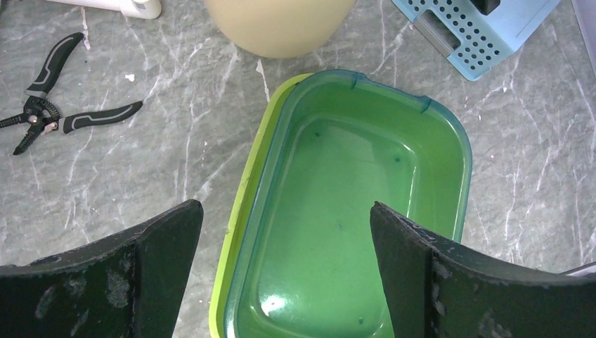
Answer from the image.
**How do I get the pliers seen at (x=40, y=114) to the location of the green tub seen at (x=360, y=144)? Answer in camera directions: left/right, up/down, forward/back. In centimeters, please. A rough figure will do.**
right 42, down 3, forward 7

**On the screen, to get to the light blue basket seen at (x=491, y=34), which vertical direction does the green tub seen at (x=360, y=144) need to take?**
up

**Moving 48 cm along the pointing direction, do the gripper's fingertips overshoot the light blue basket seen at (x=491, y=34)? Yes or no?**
Yes

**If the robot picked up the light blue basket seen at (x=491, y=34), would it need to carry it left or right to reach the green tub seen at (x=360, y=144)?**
left

